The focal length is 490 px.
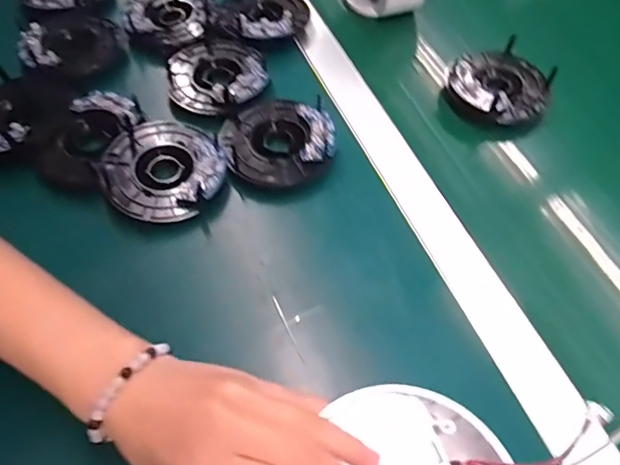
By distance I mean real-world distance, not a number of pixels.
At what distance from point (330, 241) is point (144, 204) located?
0.513 feet

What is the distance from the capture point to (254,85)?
466mm

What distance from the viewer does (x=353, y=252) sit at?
0.388m

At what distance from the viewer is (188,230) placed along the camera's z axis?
0.401 meters

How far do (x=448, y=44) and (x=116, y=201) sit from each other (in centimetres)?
76.2

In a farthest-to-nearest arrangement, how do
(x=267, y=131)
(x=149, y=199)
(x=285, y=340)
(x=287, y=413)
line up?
(x=267, y=131)
(x=149, y=199)
(x=285, y=340)
(x=287, y=413)

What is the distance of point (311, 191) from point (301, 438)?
0.731 ft

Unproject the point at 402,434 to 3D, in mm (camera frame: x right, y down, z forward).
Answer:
(48, 103, 254)

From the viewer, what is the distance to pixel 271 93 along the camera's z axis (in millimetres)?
471

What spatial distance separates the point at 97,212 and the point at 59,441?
18.5 cm

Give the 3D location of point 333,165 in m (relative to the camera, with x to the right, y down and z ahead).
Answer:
(0.020, -0.058, 0.418)

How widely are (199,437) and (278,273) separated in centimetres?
17.7

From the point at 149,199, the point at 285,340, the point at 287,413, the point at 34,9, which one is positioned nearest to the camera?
the point at 287,413

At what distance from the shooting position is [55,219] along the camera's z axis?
1.491 ft

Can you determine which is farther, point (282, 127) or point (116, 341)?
point (282, 127)

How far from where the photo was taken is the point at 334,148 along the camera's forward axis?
423 millimetres

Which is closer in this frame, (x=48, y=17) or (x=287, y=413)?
(x=287, y=413)

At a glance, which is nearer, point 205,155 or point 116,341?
point 116,341

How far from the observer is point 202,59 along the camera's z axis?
49.7 cm

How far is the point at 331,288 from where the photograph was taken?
379mm

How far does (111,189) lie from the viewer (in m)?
0.409

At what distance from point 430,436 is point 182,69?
15.92 inches

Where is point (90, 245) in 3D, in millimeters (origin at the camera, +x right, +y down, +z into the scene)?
(-197, 12, 442)
